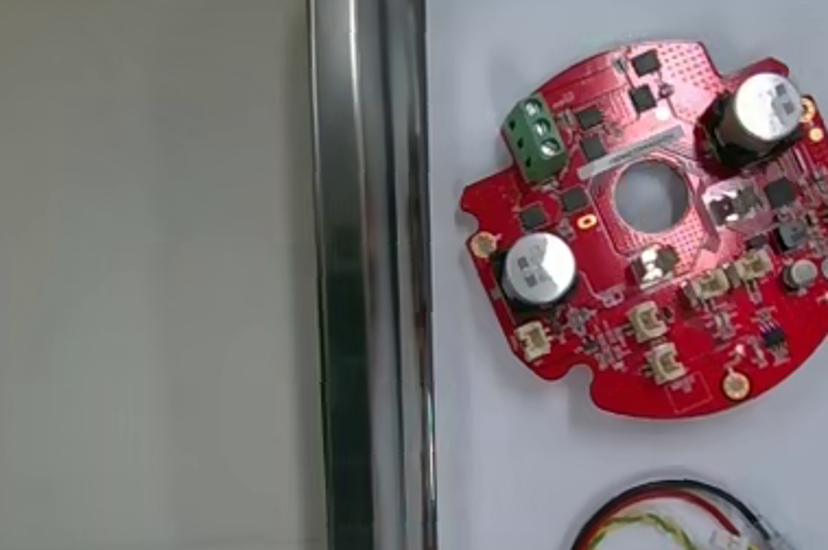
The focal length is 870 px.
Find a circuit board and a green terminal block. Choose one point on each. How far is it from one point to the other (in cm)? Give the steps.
Circuit board: pixel (739, 282), depth: about 20.3 cm
Green terminal block: pixel (531, 132), depth: about 20.0 cm
Difference in the image plane: about 6.0 cm
Depth difference = 20.3 - 20.0 = 0.3 cm
Straight-line distance = sqrt(difference in the image plane^2 + depth difference^2) = sqrt(6.0^2 + 0.3^2) = 6.0 cm
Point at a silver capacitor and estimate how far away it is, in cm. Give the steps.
Position in the image: (536, 267)
Edge pixels: (539, 232), (539, 306)
Apparent size = 306 - 232 = 74 px
Actual size: about 1.7 cm
Distance from the camera = focal length * actual size / apparent size = 870 * 1.7 / 74 = 20.0 cm
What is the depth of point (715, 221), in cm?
20.6
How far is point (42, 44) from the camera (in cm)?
20.9
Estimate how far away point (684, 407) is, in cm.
20.5
